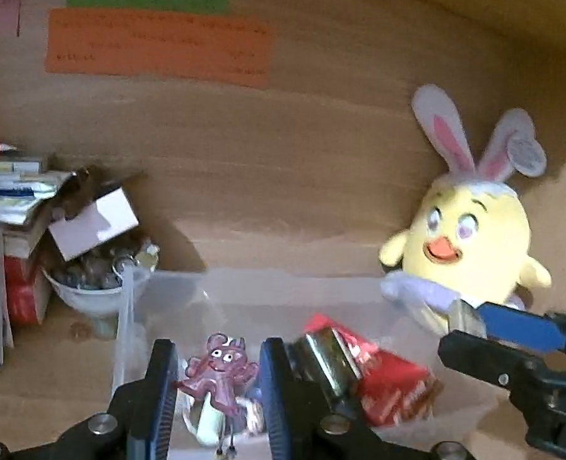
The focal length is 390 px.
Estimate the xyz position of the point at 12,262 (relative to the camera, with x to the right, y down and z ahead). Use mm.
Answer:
(-208, 23, 247)

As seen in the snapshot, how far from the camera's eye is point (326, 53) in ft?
1.183

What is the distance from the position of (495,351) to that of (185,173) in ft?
1.035

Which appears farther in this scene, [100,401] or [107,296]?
[107,296]

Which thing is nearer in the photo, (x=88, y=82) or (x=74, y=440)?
(x=74, y=440)

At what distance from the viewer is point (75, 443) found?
61mm

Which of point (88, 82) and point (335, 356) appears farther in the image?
point (88, 82)

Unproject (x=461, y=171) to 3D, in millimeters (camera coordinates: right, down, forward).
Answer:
(209, -69, 414)

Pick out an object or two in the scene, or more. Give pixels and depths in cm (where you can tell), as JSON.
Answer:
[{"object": "red packet", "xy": [385, 382], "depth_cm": 27.9}, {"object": "clear plastic bin", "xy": [151, 288]}, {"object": "pink bear keychain", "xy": [219, 374], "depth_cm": 12.4}, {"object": "white bowl", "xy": [94, 288], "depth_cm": 28.7}]

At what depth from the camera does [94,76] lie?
0.303 metres

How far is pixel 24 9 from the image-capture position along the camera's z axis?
0.816ft

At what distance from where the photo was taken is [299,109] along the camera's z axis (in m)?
0.380

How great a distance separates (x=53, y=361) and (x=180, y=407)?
121mm

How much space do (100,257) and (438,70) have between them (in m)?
0.412

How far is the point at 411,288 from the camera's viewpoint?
378mm

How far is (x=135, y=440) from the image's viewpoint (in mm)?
67

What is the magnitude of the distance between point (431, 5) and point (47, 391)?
53.0 cm

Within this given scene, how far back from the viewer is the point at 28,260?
0.263 m
